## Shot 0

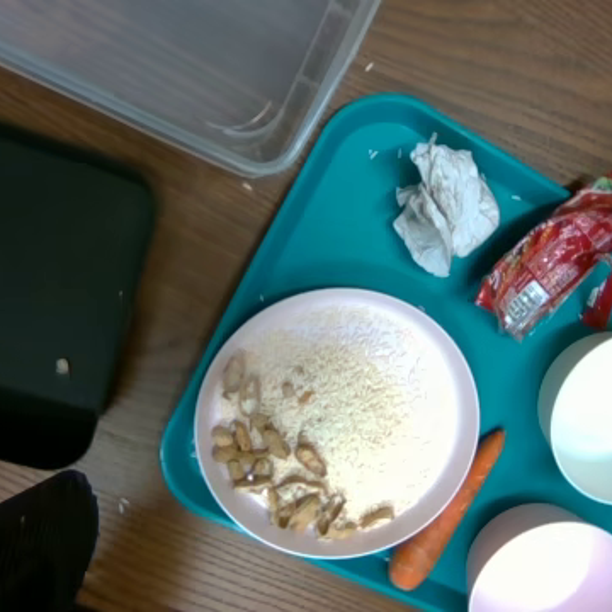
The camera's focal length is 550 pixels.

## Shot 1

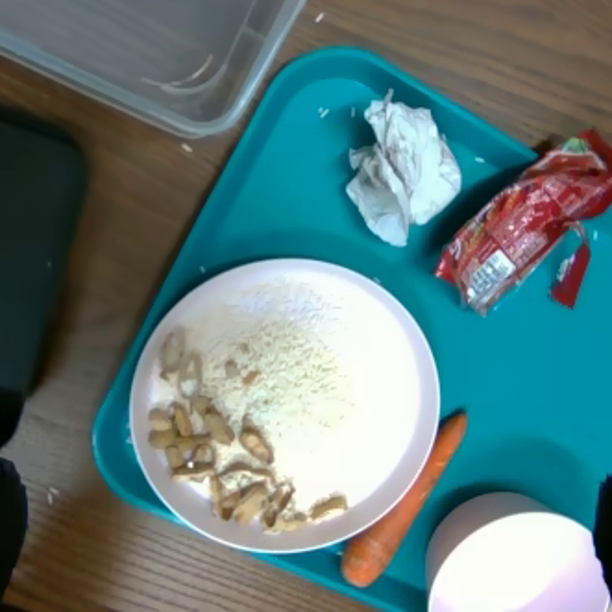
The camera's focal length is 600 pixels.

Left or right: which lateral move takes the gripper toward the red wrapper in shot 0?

right

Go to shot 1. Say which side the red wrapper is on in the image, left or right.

right

